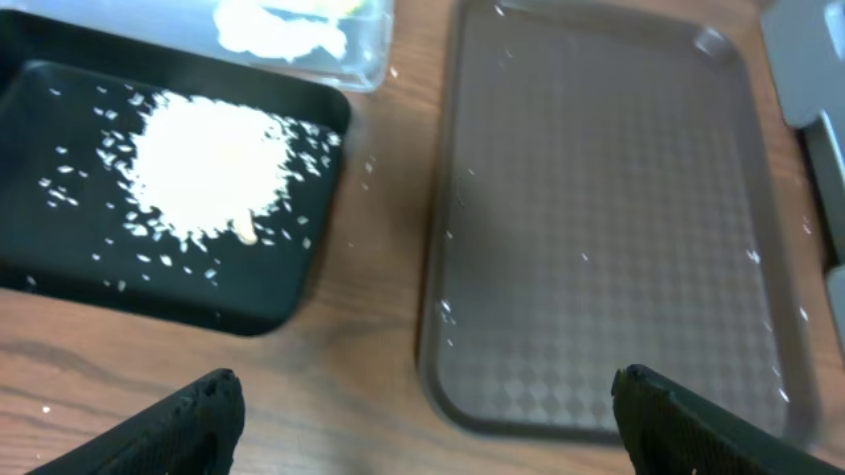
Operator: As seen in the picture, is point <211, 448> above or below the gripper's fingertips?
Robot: below
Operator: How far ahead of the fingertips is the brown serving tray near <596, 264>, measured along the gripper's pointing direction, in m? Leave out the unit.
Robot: 0.225
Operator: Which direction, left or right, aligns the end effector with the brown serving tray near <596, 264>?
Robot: right
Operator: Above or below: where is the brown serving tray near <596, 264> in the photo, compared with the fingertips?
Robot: above
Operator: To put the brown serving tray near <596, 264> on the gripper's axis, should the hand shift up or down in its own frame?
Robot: down
